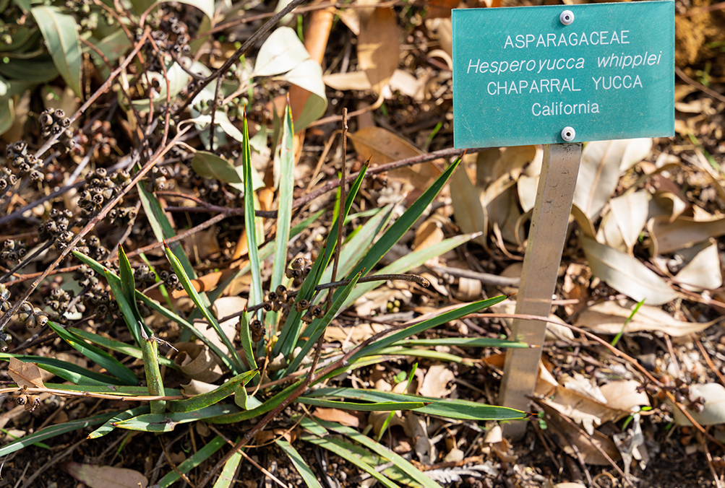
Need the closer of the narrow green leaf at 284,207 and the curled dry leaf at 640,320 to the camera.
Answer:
The narrow green leaf.
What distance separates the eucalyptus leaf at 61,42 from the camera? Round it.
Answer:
51 cm.
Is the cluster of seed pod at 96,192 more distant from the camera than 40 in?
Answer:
No.
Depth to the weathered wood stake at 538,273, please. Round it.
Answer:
43 cm.
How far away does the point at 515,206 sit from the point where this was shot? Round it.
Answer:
57 cm.
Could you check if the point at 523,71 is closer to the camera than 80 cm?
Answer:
Yes.
